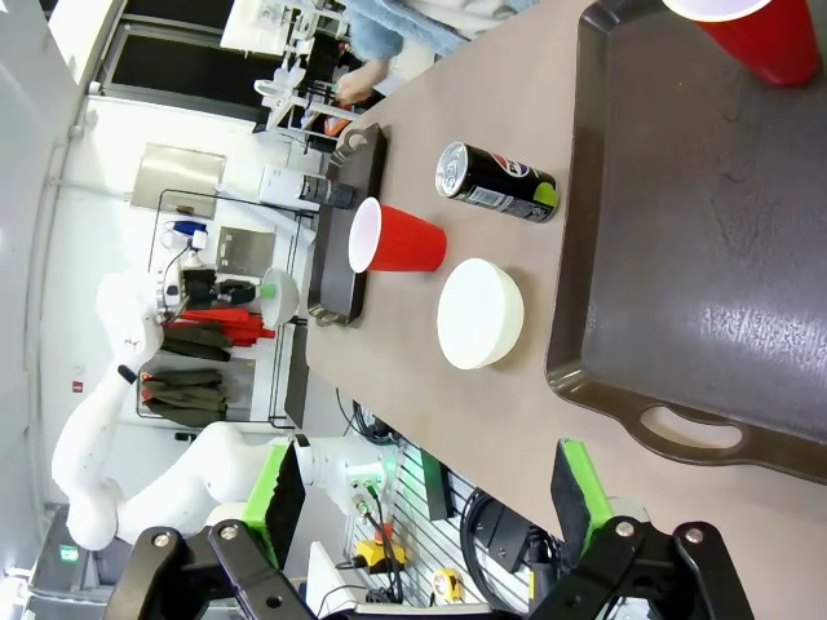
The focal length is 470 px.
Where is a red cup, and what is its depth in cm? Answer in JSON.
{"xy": [389, 239], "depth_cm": 55.3}
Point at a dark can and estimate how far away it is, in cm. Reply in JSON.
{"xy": [478, 177], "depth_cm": 38.9}
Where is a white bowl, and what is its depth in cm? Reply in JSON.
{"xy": [481, 313], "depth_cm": 46.1}
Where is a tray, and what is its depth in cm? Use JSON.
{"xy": [690, 310], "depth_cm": 30.4}
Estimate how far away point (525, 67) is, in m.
0.49
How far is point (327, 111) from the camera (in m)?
2.67
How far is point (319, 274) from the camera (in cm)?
103.1
